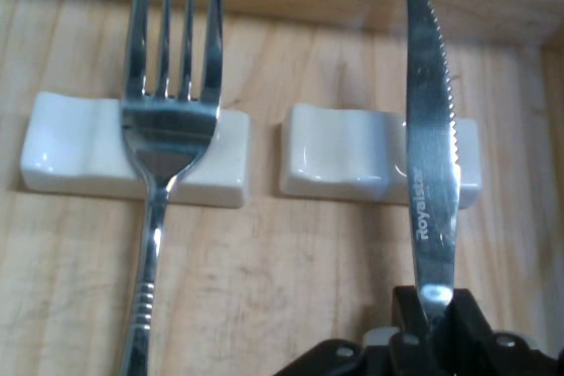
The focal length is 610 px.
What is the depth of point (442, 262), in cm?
17.5
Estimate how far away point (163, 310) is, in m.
0.208
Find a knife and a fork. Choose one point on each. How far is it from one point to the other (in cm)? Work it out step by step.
Knife: at (428, 134), depth ≈ 18.5 cm
Fork: at (165, 113), depth ≈ 20.7 cm
Offset across the image ≈ 8.6 cm
Depth offset = 20.7 − 18.5 = 2.2 cm
Straight-line distance = √(offset across the image² + depth offset²) = √(8.6² + 2.2²) = 8.9 cm
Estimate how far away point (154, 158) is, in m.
0.207
